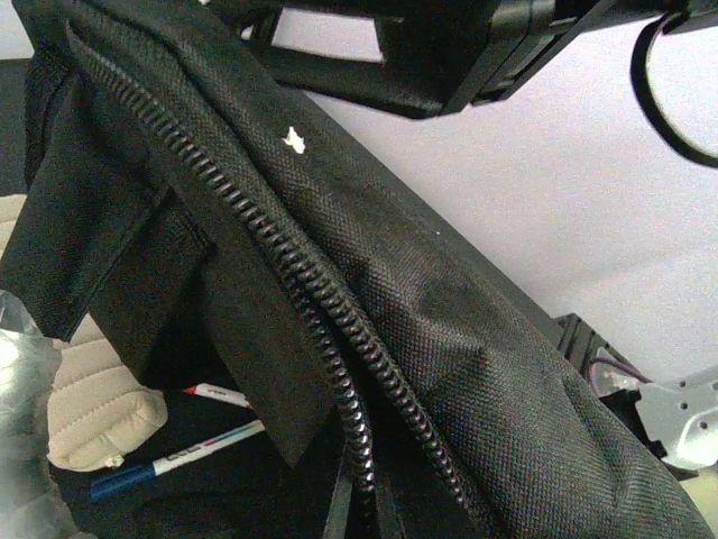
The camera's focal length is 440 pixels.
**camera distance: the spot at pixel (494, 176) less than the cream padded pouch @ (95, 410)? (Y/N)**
N

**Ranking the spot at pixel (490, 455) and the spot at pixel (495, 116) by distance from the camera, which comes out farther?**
The spot at pixel (495, 116)

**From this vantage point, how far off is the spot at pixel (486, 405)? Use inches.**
3.8 in

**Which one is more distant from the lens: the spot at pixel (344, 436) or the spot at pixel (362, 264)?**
The spot at pixel (362, 264)

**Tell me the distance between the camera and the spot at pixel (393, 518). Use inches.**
2.0 in

